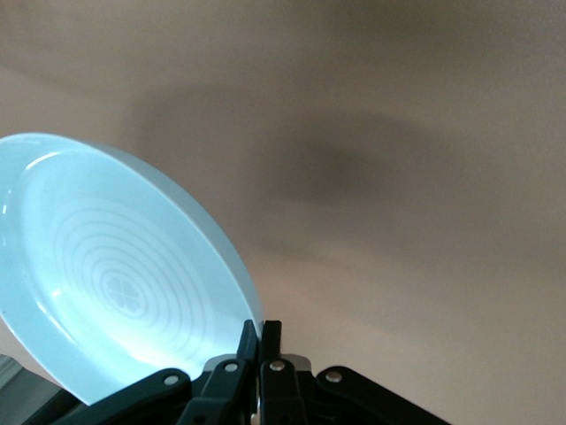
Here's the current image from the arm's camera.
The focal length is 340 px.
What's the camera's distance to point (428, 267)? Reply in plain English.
Roughly 257 mm from the viewpoint.
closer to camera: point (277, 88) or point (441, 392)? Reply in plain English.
Should be point (277, 88).
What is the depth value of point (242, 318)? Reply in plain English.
I'd say 164 mm.
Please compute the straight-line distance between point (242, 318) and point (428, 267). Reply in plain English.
Around 159 mm, point to point.
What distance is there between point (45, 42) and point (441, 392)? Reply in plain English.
I'd say 472 mm.
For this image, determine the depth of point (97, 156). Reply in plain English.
Depth: 153 mm.
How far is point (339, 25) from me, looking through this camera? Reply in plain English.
Looks like 191 mm.
